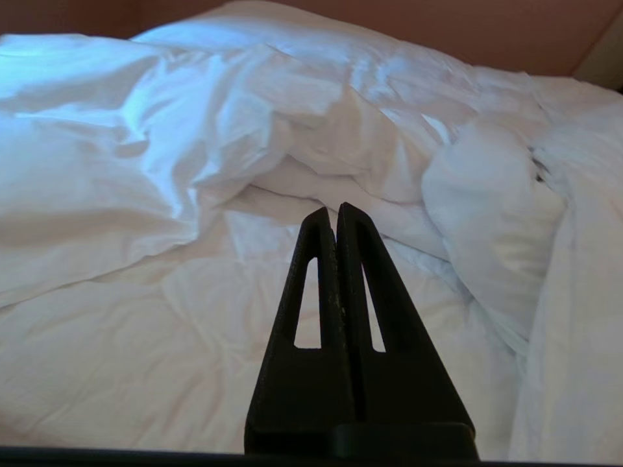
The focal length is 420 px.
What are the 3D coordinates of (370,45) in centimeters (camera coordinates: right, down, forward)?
(21.5, -70.2, 158.5)

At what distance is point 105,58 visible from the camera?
775 mm

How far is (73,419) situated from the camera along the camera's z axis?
1.454ft

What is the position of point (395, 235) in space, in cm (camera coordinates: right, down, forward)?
(14.7, 0.3, 75.6)

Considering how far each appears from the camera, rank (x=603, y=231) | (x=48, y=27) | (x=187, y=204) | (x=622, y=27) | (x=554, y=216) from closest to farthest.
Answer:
(x=603, y=231) < (x=554, y=216) < (x=187, y=204) < (x=48, y=27) < (x=622, y=27)

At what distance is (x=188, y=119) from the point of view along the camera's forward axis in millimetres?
714

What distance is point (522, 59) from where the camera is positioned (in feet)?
7.260

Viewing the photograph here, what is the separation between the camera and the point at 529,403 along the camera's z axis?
49.1cm

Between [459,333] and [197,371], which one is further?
[459,333]

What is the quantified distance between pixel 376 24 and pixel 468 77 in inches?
34.08

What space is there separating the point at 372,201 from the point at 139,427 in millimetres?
496

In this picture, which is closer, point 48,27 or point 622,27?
point 48,27

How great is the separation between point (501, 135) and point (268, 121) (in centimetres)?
35.8

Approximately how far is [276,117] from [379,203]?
23.7cm

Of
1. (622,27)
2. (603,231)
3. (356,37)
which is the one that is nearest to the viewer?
(603,231)

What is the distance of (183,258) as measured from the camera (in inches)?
24.66

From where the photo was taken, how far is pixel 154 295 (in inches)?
22.07

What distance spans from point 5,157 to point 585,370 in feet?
2.631

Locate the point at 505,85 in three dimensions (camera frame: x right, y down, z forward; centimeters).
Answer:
(69.5, -53.5, 154.9)

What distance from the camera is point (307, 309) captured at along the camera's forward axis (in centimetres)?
57.3

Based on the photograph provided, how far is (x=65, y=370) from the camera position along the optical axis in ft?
1.530

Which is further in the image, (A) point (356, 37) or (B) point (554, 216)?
(A) point (356, 37)

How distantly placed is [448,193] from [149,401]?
523 mm
